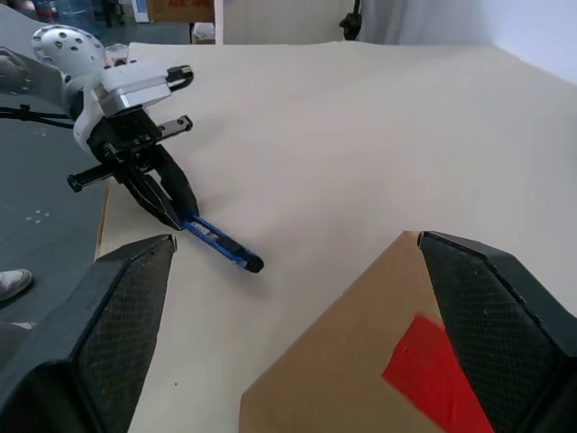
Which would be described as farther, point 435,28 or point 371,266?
point 435,28

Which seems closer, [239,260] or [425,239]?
[425,239]

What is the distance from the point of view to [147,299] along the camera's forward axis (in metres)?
0.081

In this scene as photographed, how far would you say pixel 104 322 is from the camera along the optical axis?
6.1 centimetres

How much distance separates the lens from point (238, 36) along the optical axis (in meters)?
0.998

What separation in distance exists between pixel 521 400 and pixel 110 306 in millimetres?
75

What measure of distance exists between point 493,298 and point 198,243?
24.9 cm

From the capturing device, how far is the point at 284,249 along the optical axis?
0.288 meters

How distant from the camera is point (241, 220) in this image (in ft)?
1.025

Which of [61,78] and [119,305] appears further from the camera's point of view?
[61,78]

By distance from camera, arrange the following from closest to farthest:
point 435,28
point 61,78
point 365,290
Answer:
point 365,290 → point 61,78 → point 435,28

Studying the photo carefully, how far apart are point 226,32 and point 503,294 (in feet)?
3.545

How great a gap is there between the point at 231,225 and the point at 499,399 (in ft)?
0.841

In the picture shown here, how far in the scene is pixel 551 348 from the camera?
0.056m

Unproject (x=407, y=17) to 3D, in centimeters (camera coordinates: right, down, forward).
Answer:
(38.0, -60.7, 107.3)

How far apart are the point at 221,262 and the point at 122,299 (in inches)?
8.24

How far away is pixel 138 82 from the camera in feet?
0.787

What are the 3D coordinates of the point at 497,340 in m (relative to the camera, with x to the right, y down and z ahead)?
(0.041, 0.024, 0.068)

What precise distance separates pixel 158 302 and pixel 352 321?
4.97 inches

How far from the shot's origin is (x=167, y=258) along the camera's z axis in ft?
0.322

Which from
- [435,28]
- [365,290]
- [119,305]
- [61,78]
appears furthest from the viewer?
[435,28]

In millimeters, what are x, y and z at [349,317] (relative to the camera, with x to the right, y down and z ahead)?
(36, 55, 192)

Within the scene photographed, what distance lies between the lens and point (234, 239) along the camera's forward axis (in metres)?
0.296
